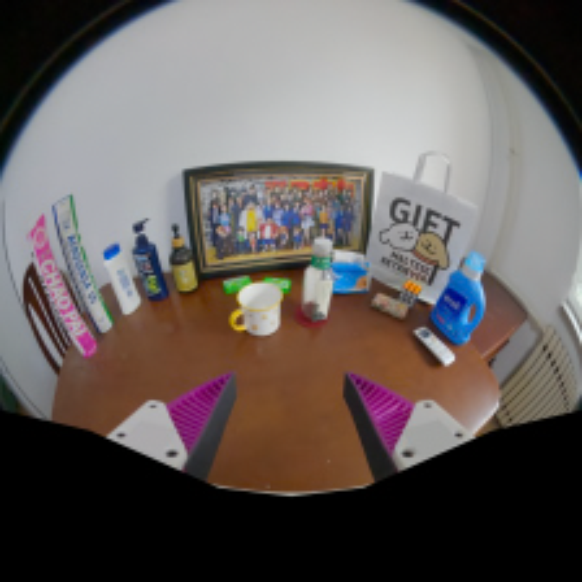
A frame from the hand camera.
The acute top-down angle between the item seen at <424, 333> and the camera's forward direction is 21°.
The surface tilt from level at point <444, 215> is 87°.
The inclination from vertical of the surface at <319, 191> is 12°.
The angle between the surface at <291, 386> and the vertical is 90°.
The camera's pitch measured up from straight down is 53°.
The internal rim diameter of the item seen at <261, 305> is 8 cm.
